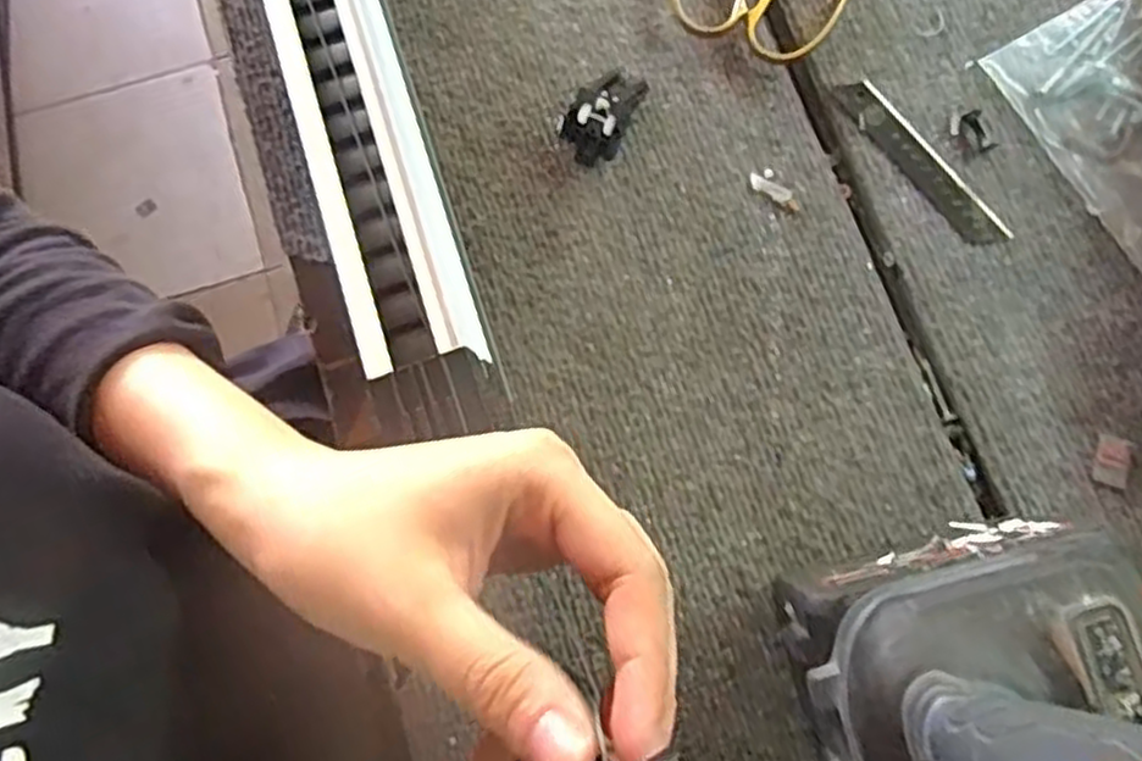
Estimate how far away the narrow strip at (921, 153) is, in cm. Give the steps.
Edge pixels: (844, 84), (995, 244)
Physical size: about 10.4 cm
Size in pixels = sqrt((995 - 844)^2 + (244 - 84)^2) = 220 px
Focal length: about 860 px
Distance = focal length * physical size / size in pixels = 860 * 10.4 / 220 = 40.7 cm
